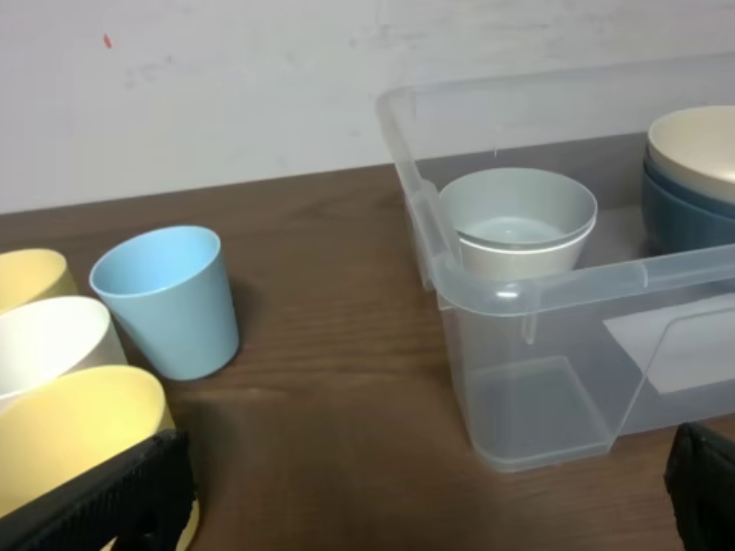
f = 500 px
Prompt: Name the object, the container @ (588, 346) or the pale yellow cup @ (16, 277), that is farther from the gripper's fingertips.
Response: The pale yellow cup.

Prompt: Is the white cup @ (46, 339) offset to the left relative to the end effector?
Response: Yes.

